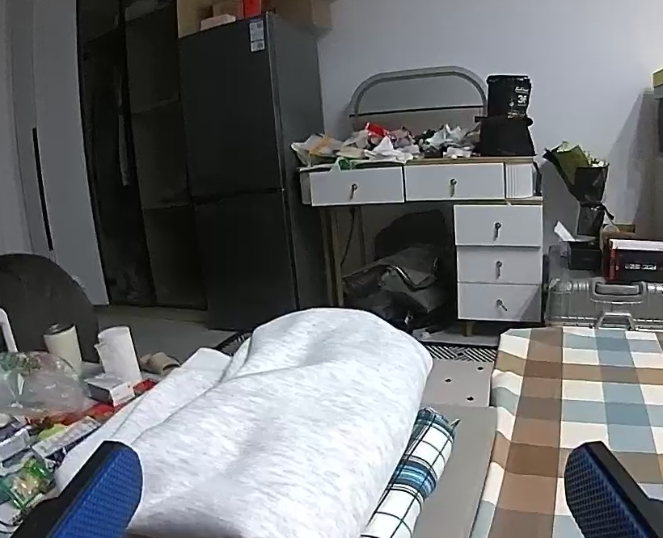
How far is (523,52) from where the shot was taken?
5.767 ft

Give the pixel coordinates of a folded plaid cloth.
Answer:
[401, 506]

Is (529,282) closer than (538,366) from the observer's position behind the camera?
No

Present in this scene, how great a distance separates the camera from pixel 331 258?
1951 mm

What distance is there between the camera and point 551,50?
1714 mm

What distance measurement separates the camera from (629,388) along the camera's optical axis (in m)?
0.530

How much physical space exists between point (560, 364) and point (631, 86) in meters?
1.592

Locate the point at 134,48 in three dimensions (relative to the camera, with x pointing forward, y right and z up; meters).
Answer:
(1.916, -0.863, 0.981)

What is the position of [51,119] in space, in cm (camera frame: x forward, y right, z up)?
(209.3, -137.2, 75.8)

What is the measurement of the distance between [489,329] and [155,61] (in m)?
1.719

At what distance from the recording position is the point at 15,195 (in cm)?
220.7

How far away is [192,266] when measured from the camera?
2.034 metres

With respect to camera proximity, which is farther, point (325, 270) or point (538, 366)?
point (325, 270)

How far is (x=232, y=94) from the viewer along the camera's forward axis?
175.5 centimetres

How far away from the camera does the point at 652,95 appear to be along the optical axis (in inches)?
63.04

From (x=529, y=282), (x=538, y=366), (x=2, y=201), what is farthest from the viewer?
(x=2, y=201)

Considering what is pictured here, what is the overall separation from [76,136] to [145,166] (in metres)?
0.441

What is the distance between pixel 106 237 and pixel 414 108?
4.898ft
